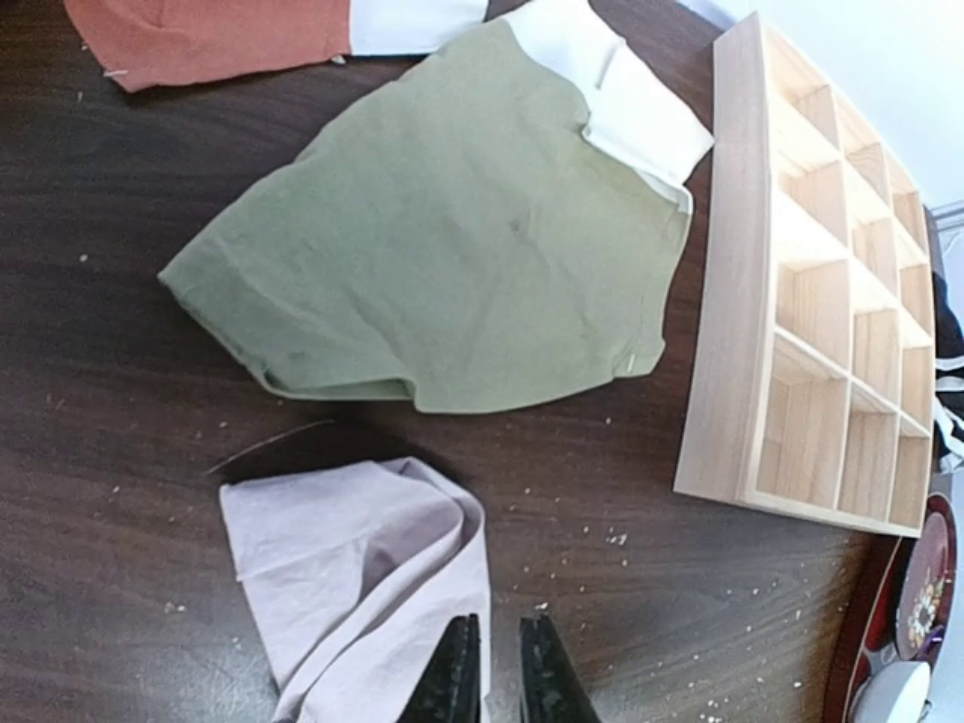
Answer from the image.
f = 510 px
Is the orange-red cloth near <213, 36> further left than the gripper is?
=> yep
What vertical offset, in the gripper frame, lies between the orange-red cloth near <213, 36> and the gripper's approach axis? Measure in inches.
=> 6.1 in up
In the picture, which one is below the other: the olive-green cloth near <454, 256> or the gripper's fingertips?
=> the gripper's fingertips
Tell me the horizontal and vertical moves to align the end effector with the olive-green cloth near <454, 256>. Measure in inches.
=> 0.8 in to the left, 1.7 in up
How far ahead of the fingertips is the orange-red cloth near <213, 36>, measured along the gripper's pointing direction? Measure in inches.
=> around 6.1 in
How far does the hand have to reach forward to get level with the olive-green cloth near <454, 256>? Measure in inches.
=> around 5.9 in
